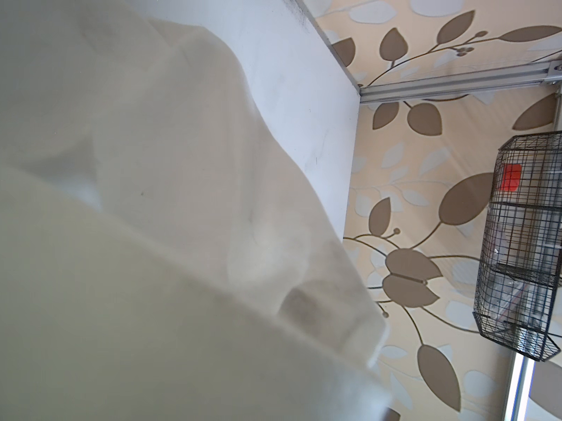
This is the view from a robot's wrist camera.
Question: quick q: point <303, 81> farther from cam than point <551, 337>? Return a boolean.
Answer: false

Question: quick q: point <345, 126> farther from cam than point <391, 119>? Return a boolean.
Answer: false

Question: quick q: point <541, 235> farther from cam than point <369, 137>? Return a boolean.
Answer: false

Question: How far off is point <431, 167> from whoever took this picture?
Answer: Close to 62 centimeters.

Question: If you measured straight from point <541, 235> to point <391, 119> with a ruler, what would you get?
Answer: It comes to 40 centimeters.

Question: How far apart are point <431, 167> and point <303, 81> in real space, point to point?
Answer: About 43 centimeters, straight-line.

